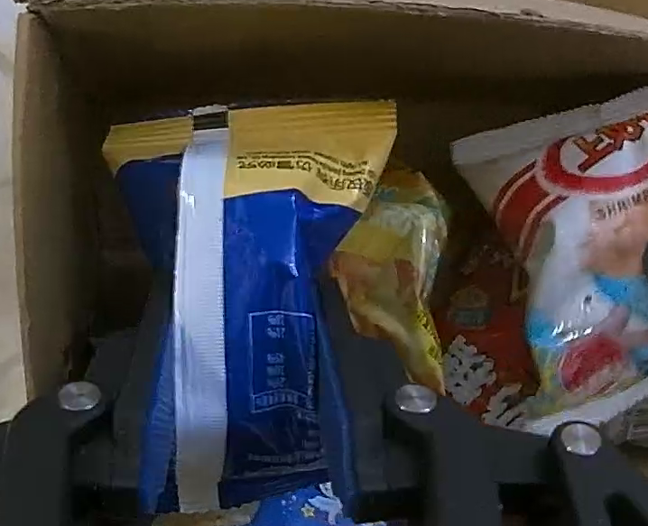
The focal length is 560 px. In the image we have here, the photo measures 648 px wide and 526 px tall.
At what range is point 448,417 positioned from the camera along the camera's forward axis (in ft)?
0.26

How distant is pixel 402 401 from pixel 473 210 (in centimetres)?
15.2

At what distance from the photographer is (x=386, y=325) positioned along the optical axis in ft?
0.52

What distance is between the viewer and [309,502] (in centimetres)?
15.4

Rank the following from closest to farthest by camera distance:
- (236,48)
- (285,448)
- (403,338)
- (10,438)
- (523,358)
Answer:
(10,438) → (285,448) → (236,48) → (403,338) → (523,358)

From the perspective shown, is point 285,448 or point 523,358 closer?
point 285,448

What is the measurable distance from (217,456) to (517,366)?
117 millimetres

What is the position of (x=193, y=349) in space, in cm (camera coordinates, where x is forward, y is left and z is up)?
(10.3, 2.4, -1.7)

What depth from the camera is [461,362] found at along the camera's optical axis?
0.19 m

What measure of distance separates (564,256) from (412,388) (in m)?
0.10

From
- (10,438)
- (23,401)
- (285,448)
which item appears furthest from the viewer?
(23,401)

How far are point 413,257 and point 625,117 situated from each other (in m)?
0.09

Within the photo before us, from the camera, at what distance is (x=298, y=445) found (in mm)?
108

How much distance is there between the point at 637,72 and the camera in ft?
0.56

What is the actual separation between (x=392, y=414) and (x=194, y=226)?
0.183ft

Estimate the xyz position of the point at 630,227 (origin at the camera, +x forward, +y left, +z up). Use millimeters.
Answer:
(157, -97, 6)

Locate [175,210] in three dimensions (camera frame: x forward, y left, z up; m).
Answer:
(0.116, 0.032, 0.011)

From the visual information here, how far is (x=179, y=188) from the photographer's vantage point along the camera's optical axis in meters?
0.11

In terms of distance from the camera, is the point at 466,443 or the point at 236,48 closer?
the point at 466,443

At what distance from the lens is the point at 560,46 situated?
5.68 inches

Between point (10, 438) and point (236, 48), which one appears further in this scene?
point (236, 48)

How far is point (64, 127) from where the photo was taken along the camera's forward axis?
0.13 metres

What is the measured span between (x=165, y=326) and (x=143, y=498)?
0.119 ft
